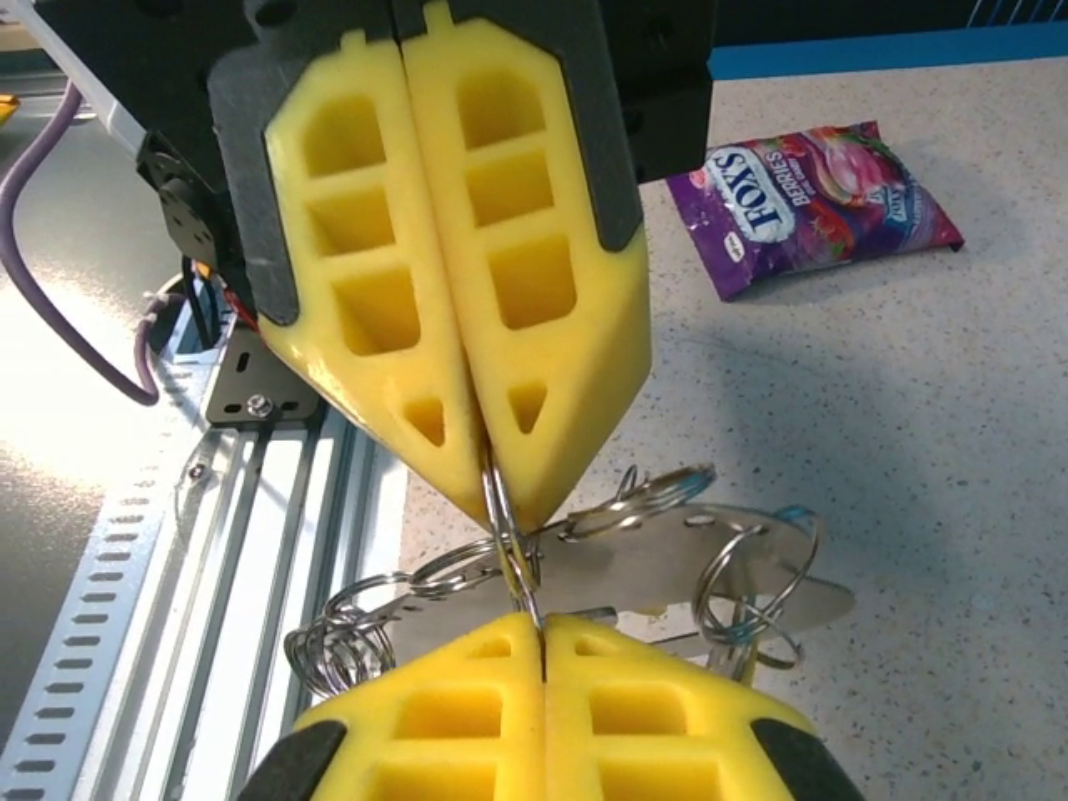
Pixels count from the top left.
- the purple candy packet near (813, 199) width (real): 151 mm
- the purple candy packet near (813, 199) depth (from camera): 427 mm
